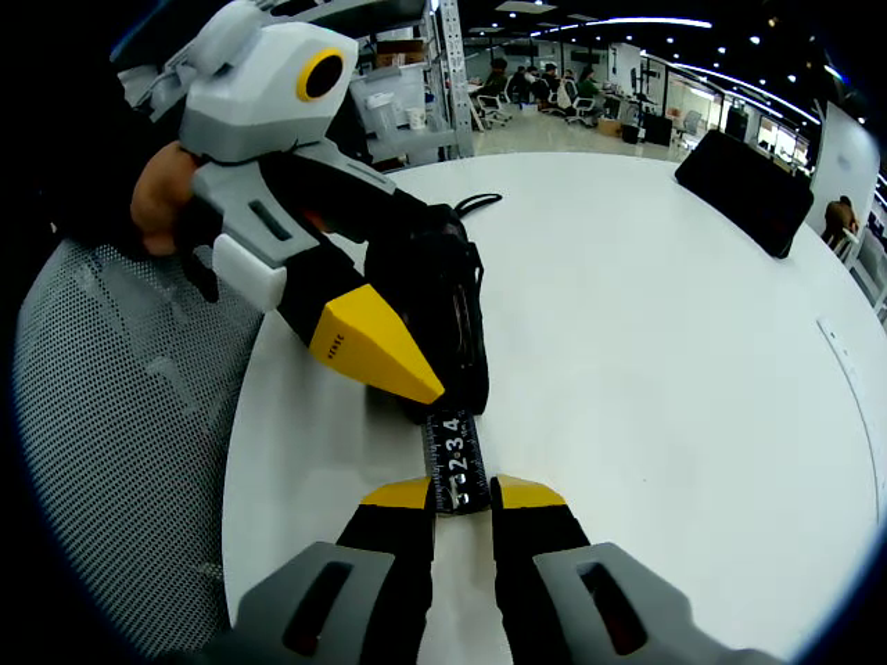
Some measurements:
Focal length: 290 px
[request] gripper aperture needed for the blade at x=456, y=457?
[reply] around 0.024 m
